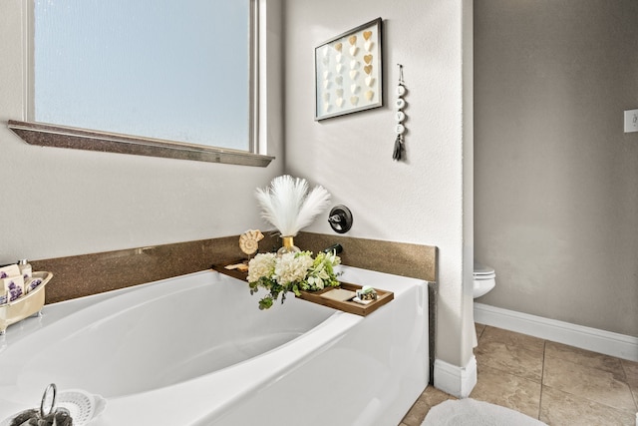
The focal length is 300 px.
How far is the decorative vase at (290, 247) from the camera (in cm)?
160.2
